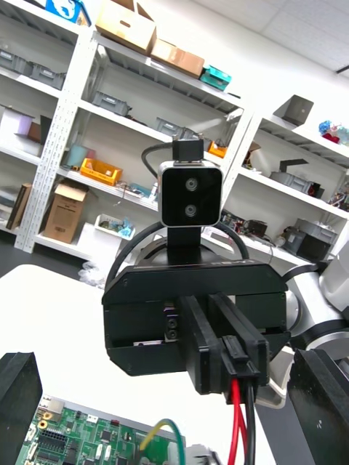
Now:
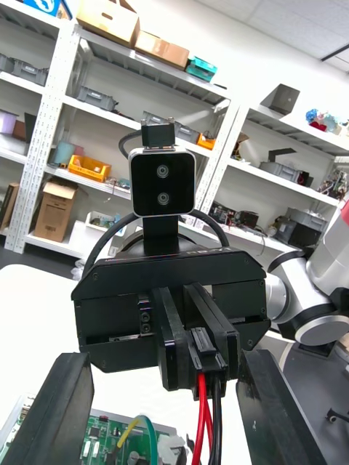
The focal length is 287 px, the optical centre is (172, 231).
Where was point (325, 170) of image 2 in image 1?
[336, 182]
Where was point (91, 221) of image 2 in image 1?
[100, 224]
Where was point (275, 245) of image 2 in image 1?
[284, 256]
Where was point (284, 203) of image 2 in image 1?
[294, 214]
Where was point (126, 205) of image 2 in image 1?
[135, 210]
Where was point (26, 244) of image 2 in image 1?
[35, 244]
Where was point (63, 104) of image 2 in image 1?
[78, 108]
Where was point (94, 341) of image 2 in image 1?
[120, 344]
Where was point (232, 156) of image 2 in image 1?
[243, 165]
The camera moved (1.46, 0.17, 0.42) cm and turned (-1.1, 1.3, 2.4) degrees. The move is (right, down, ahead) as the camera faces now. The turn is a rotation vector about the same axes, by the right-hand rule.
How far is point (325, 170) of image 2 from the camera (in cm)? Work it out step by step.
In image 1: (336, 182)
Lens distortion: small
Corrected for the turn = (336, 182) rotated by (1.1, -1.3, -2.4) degrees = (326, 170)
Disparity in x = 326 − 325 = 1 px, too small to triangulate
Depth ≈ 288.6 cm
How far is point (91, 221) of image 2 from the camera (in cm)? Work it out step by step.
In image 1: (100, 224)
Lens distortion: small
Corrected for the turn = (100, 224) rotated by (1.1, -1.3, -2.4) degrees = (93, 222)
Disparity in x = 93 − 91 = 2 px, too small to triangulate
Depth ≈ 256.8 cm
